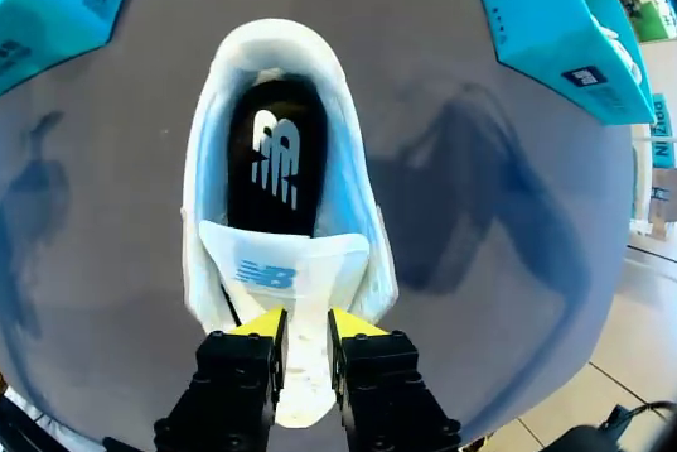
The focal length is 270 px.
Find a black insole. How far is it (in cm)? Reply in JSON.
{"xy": [279, 128], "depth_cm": 15.1}
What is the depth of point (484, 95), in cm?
20.6
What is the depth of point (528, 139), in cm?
21.8
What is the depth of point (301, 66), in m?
0.095
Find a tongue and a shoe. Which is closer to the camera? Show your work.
Tongue: pixel (306, 275), depth ≈ 10.7 cm
Shoe: pixel (295, 174), depth ≈ 15.8 cm
Compare the depths: 10.7 < 15.8
Answer: tongue
